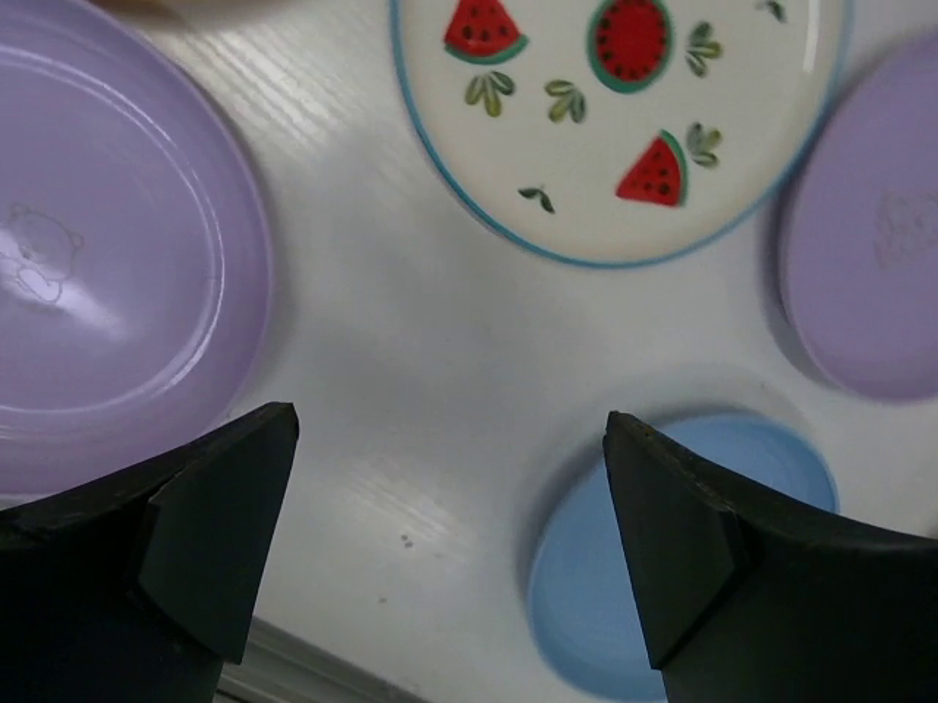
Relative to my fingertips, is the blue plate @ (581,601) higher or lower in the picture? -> The blue plate @ (581,601) is lower in the picture.
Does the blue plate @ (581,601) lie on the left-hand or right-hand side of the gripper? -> In this image, the blue plate @ (581,601) sits on the gripper's right.
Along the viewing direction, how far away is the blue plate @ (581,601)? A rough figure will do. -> Relative to the camera, the blue plate @ (581,601) sits at a depth of 35 cm.
